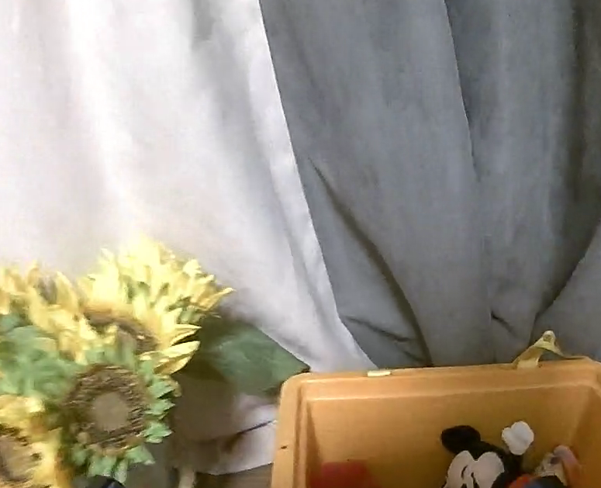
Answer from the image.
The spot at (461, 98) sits 13 in from the camera.
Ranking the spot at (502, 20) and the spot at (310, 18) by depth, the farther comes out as the spot at (310, 18).
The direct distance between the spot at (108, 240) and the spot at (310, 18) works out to 10 in.
